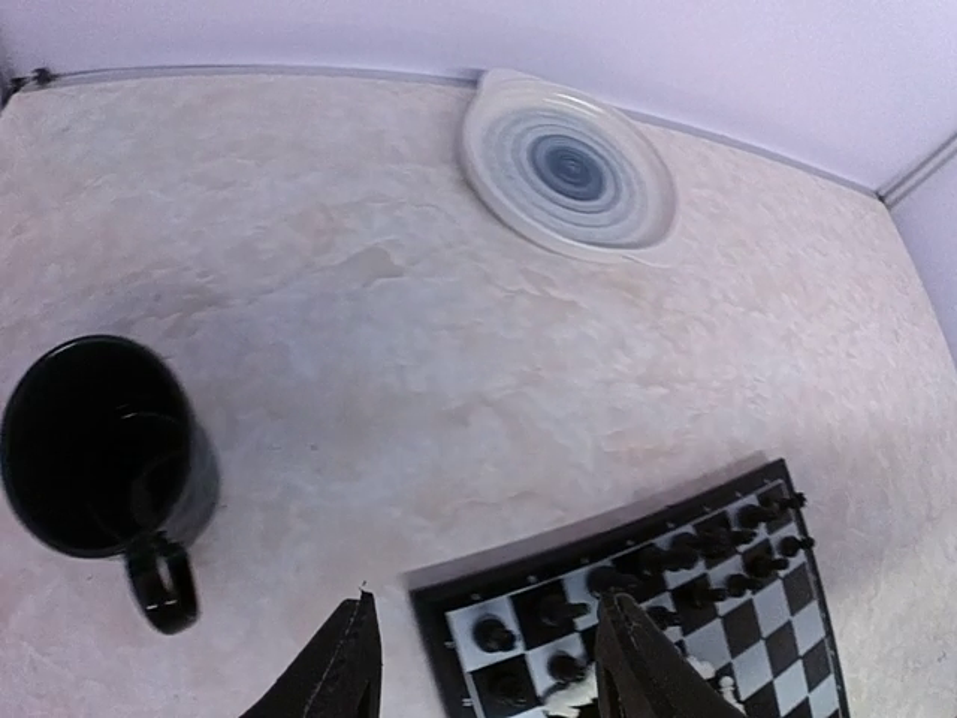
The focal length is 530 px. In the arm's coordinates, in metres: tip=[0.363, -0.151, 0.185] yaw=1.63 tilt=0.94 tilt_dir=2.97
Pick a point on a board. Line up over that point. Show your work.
Board: at (769, 639)
Going straight down, the gripper lands at: (382, 605)
Error right in the picture ~ 0.246 m
Error up in the picture ~ -0.044 m
Picture right, in the arm's axes = (cos(yaw), sin(yaw)) = (cos(1.63), sin(1.63)) = (-0.059, 0.998)
Picture up, in the arm's axes = (-sin(yaw), cos(yaw)) = (-0.998, -0.059)
Move = error right * picture right + error up * picture up = 0.246 * (-0.059, 0.998) + (-0.044) * (-0.998, -0.059) = (0.029, 0.248) m
New position = tip + move = (0.363, -0.151) + (0.029, 0.248) = (0.392, 0.097) m
Length of the move = sqrt(0.029**2 + 0.248**2) = 0.250 m
Lined up to begin with (within 0.02 m)? 0.250 >= 0.02, so no
